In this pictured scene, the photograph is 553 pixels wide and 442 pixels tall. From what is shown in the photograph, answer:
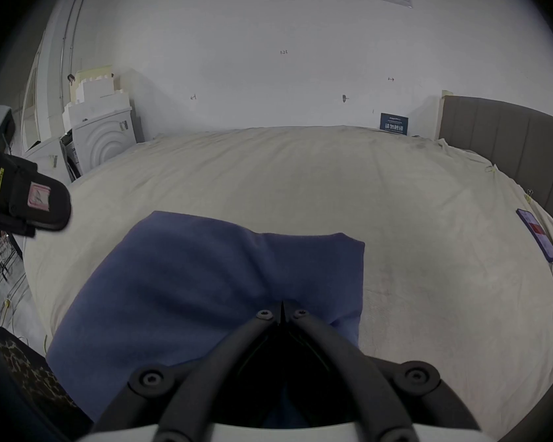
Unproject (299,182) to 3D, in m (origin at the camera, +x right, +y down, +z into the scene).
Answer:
(0.037, -0.063, 0.298)

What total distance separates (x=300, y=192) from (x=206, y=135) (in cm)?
82.3

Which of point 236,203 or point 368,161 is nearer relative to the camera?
point 236,203

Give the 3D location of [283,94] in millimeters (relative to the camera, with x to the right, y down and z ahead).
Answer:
(32, -732, 919)

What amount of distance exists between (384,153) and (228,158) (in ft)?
1.335

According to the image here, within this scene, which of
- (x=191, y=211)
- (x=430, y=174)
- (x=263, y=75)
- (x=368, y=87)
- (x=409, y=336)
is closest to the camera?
(x=409, y=336)

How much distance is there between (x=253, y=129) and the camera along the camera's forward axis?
2.927ft

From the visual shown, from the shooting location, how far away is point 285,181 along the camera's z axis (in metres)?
0.303

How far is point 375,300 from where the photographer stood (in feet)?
0.417

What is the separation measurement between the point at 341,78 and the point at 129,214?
1.115 meters

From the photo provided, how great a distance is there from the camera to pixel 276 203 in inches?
9.86

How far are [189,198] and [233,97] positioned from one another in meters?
1.027

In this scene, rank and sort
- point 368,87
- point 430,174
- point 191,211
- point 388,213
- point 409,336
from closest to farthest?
point 409,336, point 388,213, point 191,211, point 430,174, point 368,87

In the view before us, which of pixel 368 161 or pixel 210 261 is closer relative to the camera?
pixel 210 261

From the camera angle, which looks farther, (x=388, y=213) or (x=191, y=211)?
(x=191, y=211)

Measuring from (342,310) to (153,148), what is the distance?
1022mm

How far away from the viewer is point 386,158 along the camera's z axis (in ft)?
1.288

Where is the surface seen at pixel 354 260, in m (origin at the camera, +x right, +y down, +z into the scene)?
(0.051, 0.026, 0.114)

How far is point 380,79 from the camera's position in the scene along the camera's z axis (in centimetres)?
72.5

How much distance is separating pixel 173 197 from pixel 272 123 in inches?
37.08

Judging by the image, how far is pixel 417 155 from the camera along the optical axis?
0.416m

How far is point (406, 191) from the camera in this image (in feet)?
0.860

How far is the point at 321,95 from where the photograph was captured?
874mm
